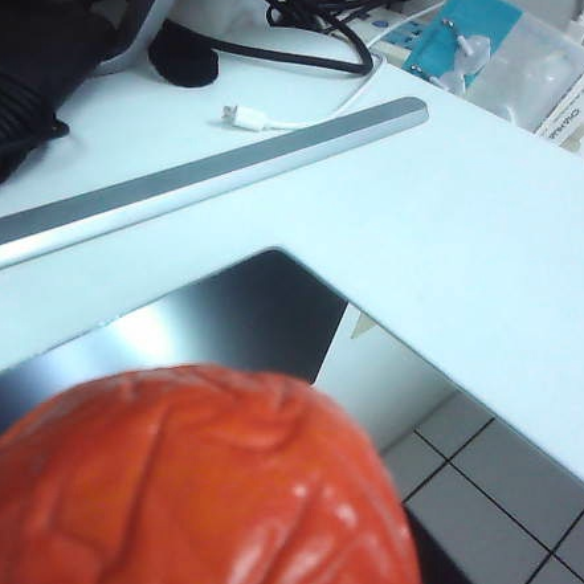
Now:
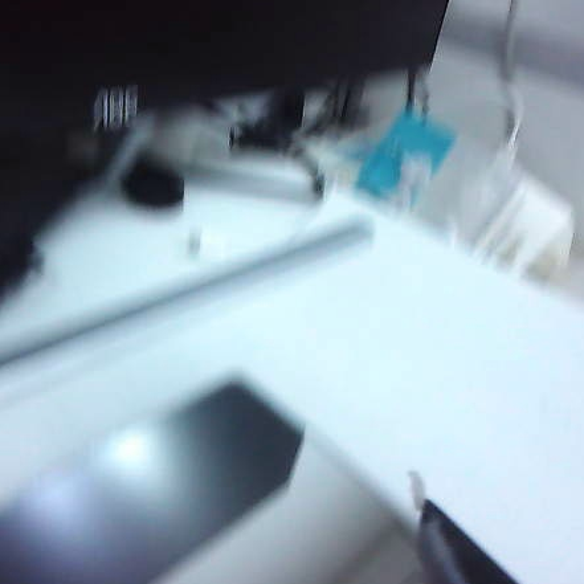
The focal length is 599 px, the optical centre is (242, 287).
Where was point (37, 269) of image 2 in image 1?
[60, 133]
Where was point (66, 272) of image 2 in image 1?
[91, 139]
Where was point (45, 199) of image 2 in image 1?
[67, 56]
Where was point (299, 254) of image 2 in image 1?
[344, 133]
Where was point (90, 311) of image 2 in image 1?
[117, 179]
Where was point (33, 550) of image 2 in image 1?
hidden
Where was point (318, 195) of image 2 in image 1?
[365, 75]
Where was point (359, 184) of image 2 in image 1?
[409, 71]
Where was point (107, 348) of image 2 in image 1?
[135, 215]
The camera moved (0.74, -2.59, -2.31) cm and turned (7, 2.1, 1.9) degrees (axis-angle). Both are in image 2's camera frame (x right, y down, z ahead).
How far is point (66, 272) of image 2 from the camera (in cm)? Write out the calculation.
In image 1: (91, 139)
Lens distortion: small
Corrected for the turn = (91, 139) rotated by (-7, -2.1, -1.9) degrees = (67, 219)
Disparity in y = 219 - 272 = -53 px
Pixels from centre = 219 - 287 = -68 px
Depth = (focal length * move down - pixels from centre * move ahead) / disparity = (599 * (-2.59) - (-68) * (-2.31)) / (-53) = (-1551.41 - 157.08) / (-53) = -1708.49 / (-53) = 32.2 cm
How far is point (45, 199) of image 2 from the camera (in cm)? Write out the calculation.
In image 1: (67, 56)
Lens distortion: small
Corrected for the turn = (67, 56) rotated by (-7, -2.1, -1.9) degrees = (44, 141)
Disparity in y = 141 - 199 = -58 px
Pixels from centre = 141 - 287 = -146 px
Depth = (focal length * move down - pixels from centre * move ahead) / disparity = (599 * (-2.59) - (-146) * (-2.31)) / (-58) = (-1551.41 - 337.26) / (-58) = -1888.67 / (-58) = 32.6 cm
